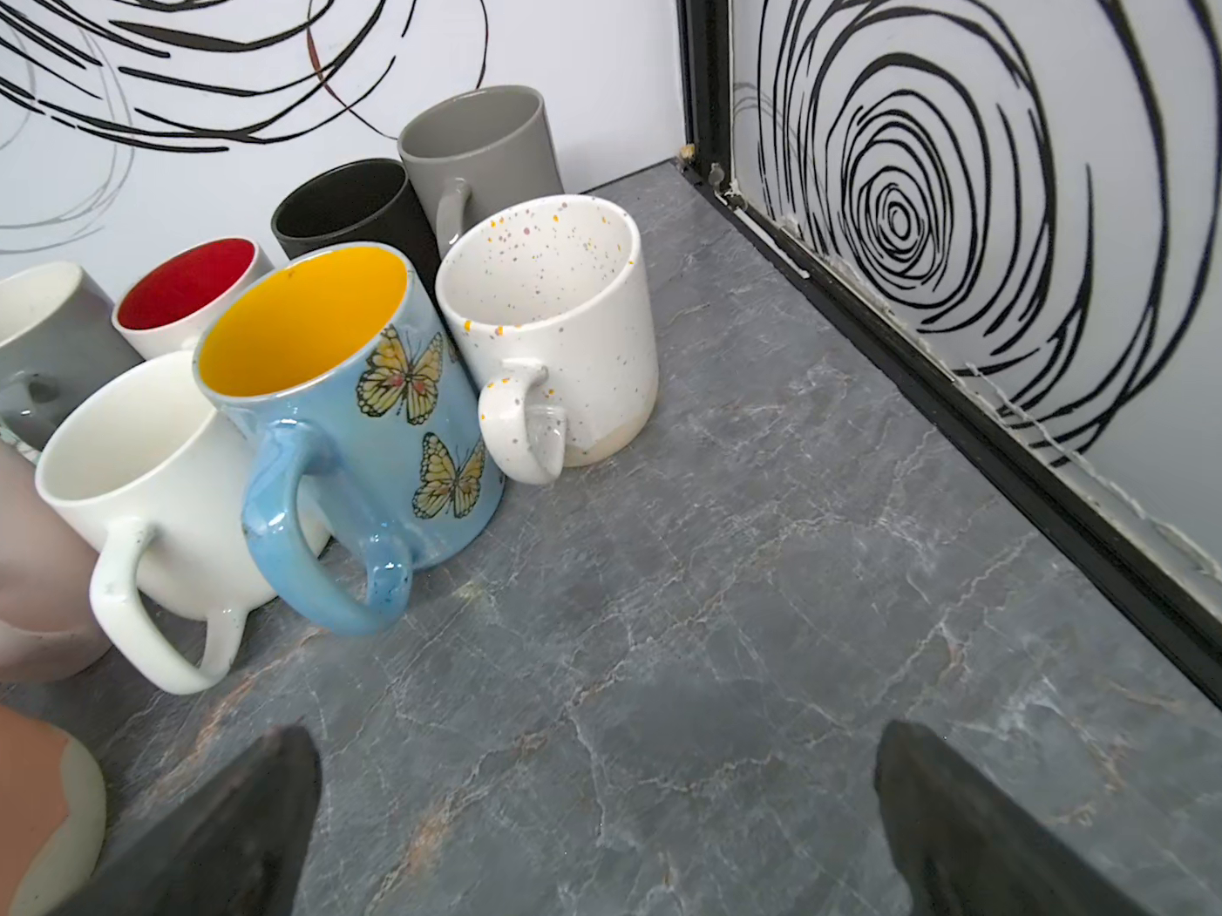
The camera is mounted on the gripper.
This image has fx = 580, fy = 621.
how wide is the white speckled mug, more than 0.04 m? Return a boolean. true
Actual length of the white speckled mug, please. 0.119 m
